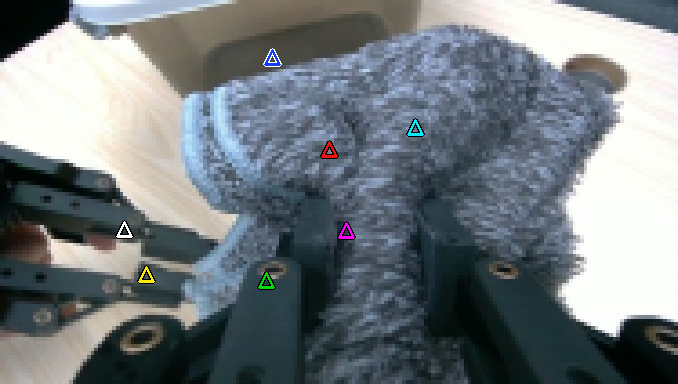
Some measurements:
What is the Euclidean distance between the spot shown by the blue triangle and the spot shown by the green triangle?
approximately 22.9cm

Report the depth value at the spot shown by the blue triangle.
approximately 26.0cm

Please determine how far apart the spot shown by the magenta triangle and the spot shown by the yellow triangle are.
approximately 11.0cm

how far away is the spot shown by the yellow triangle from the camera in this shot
approximately 15.0cm

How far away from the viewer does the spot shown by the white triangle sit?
approximately 15.9cm

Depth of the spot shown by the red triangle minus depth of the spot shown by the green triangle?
approximately 2.4cm

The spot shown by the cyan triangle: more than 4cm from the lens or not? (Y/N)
Y

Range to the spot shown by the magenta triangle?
approximately 8.5cm

